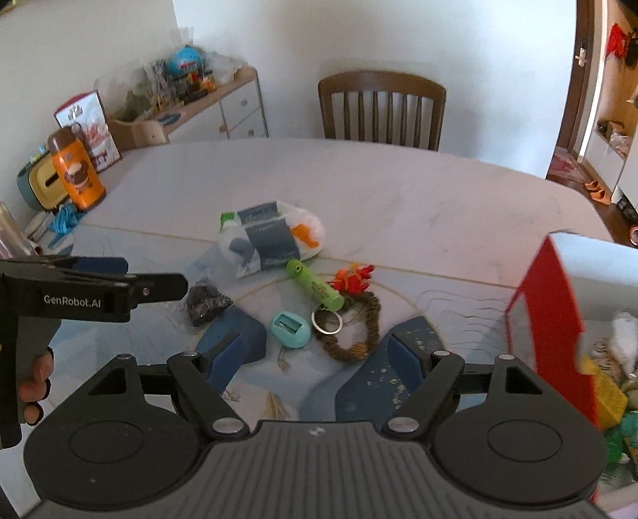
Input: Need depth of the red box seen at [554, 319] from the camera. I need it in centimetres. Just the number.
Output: 16.3
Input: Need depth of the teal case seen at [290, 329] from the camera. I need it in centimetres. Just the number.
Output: 26.3
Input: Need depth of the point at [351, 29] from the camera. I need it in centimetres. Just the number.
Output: 84.0
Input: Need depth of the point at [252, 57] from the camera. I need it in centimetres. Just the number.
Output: 100.2
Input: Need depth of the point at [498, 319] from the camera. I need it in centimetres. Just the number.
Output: 25.9
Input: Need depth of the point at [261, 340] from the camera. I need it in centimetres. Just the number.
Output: 27.6
